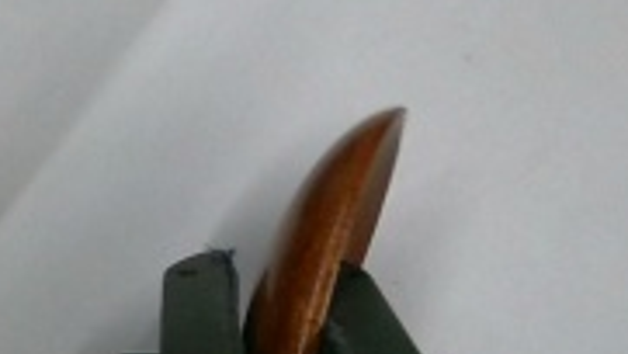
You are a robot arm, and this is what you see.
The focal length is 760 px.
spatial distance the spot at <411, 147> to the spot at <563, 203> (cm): 3
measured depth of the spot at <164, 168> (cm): 14
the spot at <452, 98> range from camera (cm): 16
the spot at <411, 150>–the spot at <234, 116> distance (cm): 3
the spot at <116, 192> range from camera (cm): 14
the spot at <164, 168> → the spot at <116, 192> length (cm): 1
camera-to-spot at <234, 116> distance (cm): 15
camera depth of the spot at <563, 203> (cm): 15
